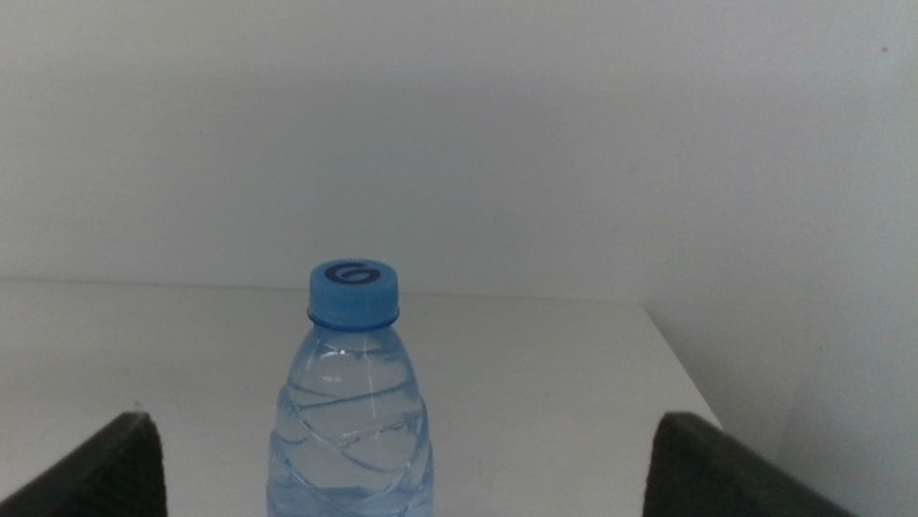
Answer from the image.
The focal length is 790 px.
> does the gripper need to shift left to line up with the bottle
yep
